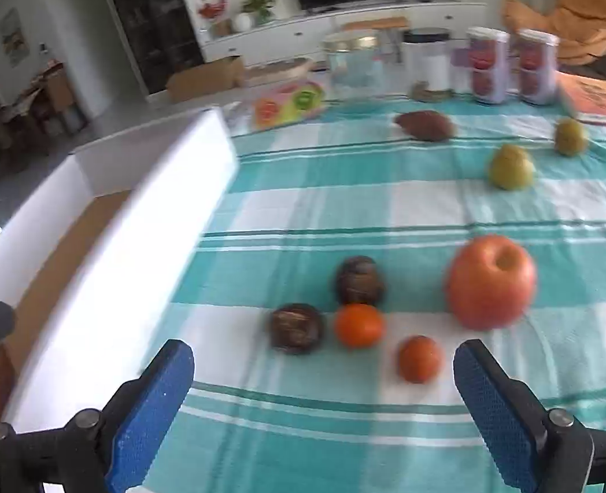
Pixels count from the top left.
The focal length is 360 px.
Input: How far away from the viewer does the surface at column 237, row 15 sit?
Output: 2.47 m
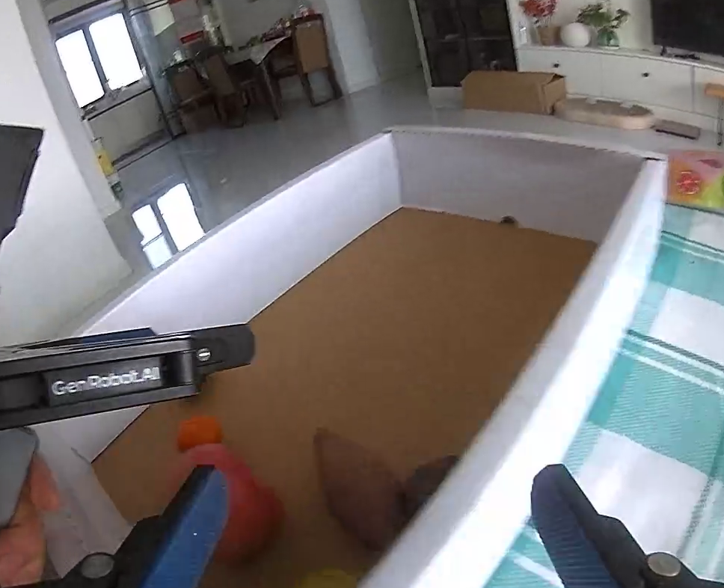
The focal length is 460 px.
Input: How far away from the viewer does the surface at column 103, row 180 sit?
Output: 2.76 m
